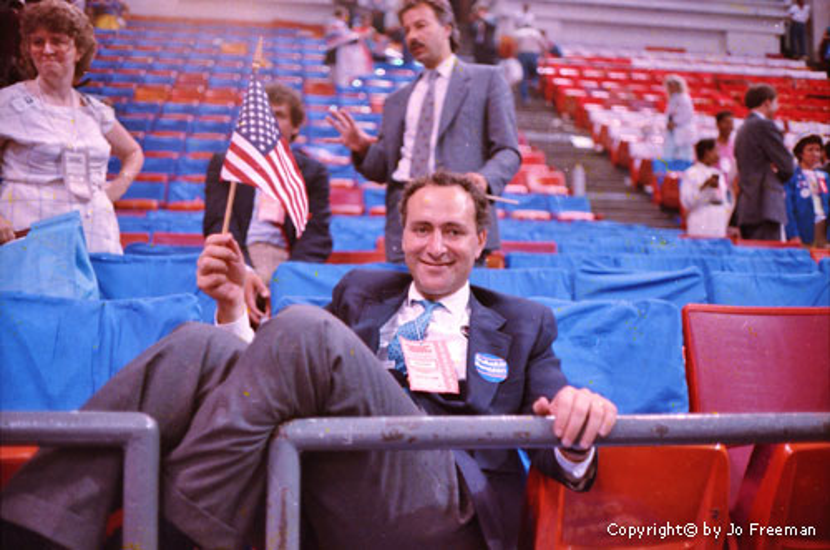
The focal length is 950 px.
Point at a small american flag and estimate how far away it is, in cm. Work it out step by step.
Position in the image: (266, 157)
Edge pixels: (248, 85), (299, 235)
Size in the image = sqrt((299 - 248)^2 + (235 - 85)^2) = 158 px
Real size: about 29.3 cm
Depth = focal length * real size / size in the image = 950 * 29.3 / 158 = 176.2 cm
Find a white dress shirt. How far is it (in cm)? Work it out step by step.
Position in the image: (437, 329)
Edge pixels: (241, 316), (593, 449)
Size in the image = sqrt((593 - 241)^2 + (449 - 316)^2) = 376 px
Real size: about 70.7 cm
Depth = focal length * real size / size in the image = 950 * 70.7 / 376 = 178.6 cm
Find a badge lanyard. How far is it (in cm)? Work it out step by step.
Position in the image: (70, 153)
Edge pixels: (37, 78), (85, 198)
Size in the image = sqrt((85 - 37)^2 + (198 - 78)^2) = 129 px
Real size: about 29.0 cm
Depth = focal length * real size / size in the image = 950 * 29.0 / 129 = 213.6 cm
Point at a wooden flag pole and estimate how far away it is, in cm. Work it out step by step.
Position in the image: (233, 183)
Edge pixels: (224, 231), (261, 37)
Size in the image = sqrt((261 - 224)^2 + (231 - 37)^2) = 197 px
Real size: about 36.0 cm
Depth = focal length * real size / size in the image = 950 * 36.0 / 197 = 173.6 cm
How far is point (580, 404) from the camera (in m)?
1.353
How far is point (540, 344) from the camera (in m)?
1.736
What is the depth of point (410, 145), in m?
2.541
